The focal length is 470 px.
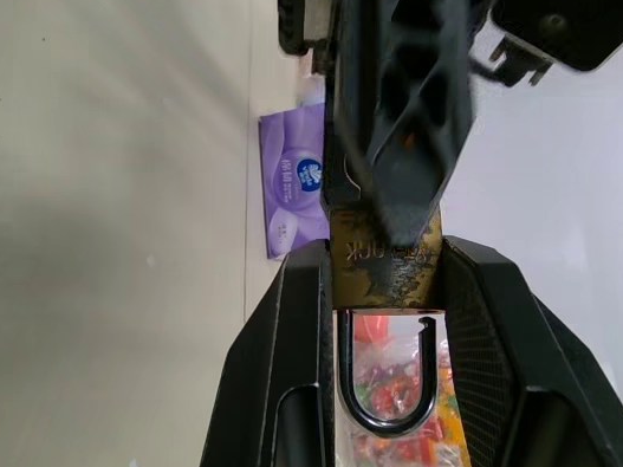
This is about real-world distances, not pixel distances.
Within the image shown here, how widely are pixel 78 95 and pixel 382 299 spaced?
171 mm

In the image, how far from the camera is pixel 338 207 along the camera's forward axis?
0.320 feet

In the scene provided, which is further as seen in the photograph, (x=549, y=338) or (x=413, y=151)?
(x=413, y=151)

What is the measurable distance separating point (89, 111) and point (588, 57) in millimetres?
191

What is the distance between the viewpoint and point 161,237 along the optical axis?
234mm

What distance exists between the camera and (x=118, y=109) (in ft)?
0.722

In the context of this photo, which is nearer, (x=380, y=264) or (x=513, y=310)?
(x=513, y=310)

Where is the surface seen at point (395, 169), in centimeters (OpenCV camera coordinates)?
(1.6, -1.2, 8.7)

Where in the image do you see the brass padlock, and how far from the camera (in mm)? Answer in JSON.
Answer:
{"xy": [385, 272], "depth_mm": 93}

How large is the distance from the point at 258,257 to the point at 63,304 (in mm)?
186

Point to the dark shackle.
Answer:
[385, 383]

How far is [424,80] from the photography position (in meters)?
0.085

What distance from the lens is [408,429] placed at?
0.093m

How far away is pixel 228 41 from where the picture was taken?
0.352 meters

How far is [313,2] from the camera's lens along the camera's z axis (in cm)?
12.1

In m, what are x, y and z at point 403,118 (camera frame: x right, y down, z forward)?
(0.017, -0.021, 0.087)

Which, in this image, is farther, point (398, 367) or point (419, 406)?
point (398, 367)

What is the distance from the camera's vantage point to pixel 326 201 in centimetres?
10.2

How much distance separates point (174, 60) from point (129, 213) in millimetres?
108
